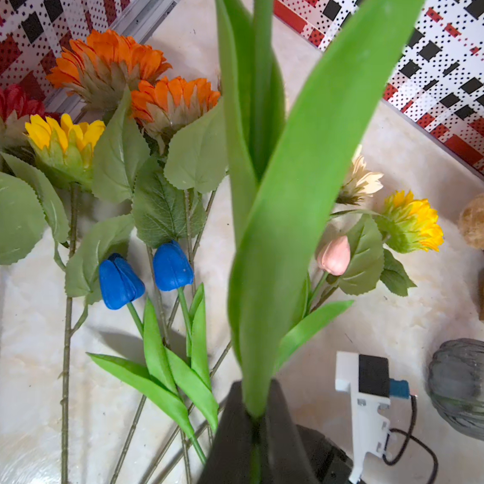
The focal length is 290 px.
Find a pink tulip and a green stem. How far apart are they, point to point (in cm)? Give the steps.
Pink tulip: pixel (335, 254), depth: about 31.5 cm
Green stem: pixel (134, 312), depth: about 25.1 cm
Difference in the image plane: about 19.9 cm
Depth difference = 31.5 - 25.1 = 6.4 cm
Total distance = sqrt(difference in the image plane^2 + depth difference^2) = sqrt(19.9^2 + 6.4^2) = 20.9 cm
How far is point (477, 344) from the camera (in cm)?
33.8
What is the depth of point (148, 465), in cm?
25.6
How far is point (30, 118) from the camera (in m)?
0.224
